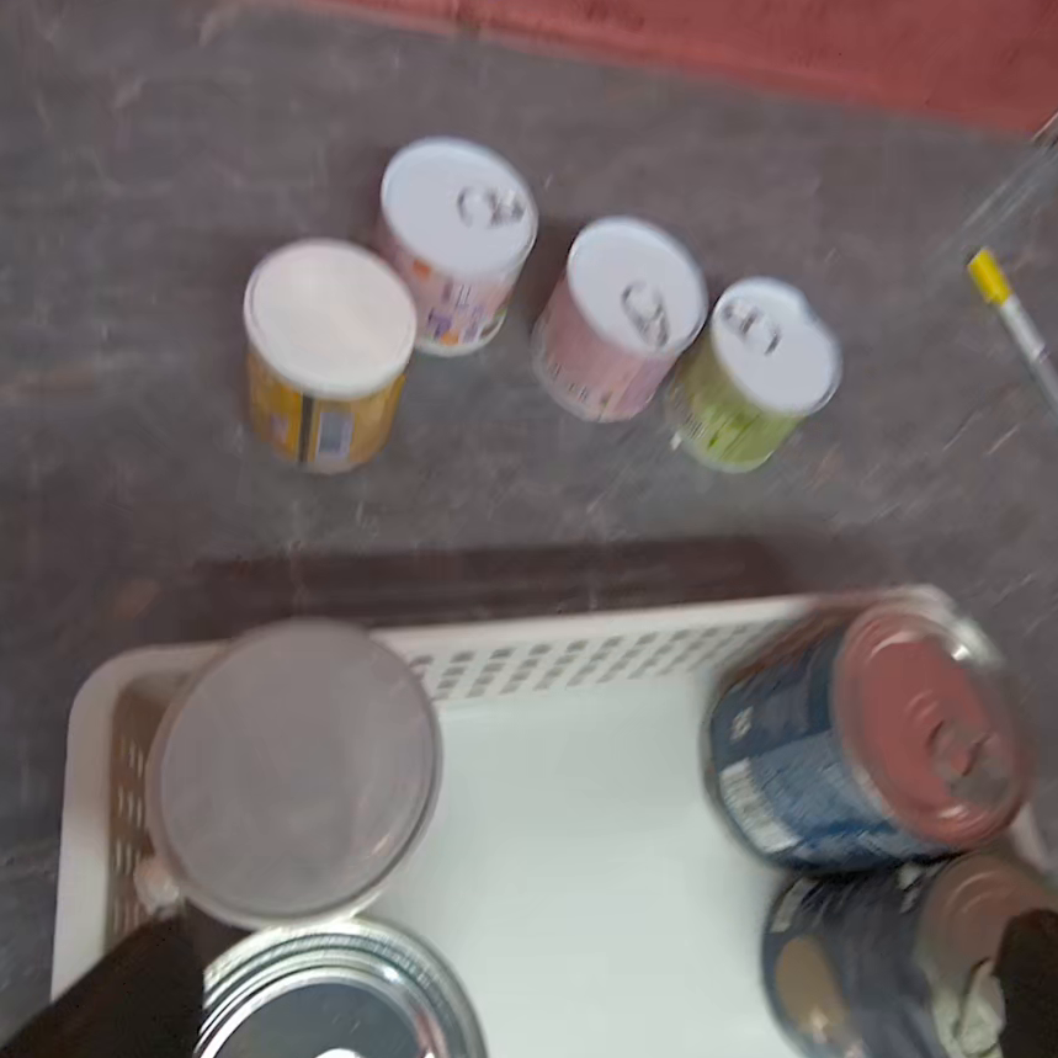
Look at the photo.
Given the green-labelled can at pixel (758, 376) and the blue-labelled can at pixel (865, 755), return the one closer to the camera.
blue-labelled can
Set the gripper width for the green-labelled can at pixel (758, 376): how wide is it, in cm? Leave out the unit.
6.9
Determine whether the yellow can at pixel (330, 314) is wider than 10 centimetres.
no
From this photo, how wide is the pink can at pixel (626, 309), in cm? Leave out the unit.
6.7
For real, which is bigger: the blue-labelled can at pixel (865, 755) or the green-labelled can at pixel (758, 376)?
blue-labelled can
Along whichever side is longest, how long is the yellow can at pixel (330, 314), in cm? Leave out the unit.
9.5
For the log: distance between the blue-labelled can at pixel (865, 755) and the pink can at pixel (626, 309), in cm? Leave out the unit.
22.2
